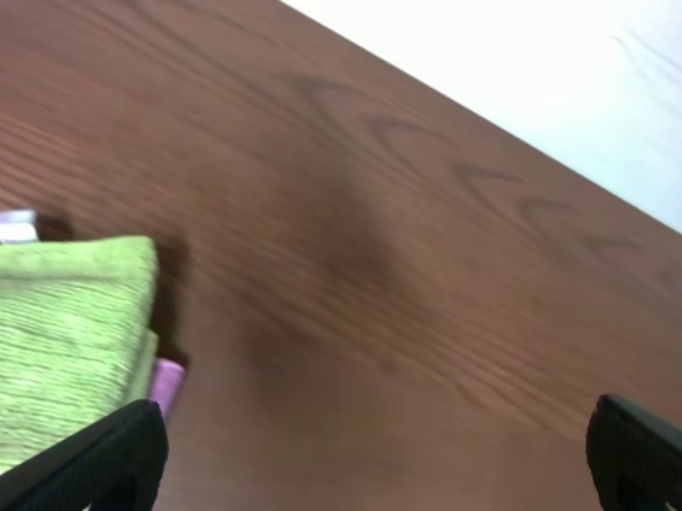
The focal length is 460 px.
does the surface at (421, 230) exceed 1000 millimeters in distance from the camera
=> No
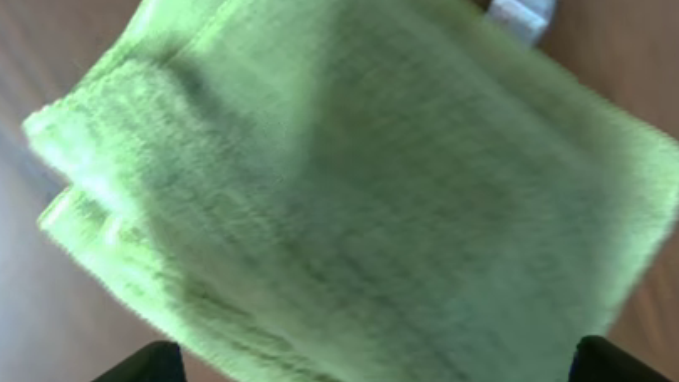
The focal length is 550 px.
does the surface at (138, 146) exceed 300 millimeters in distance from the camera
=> No
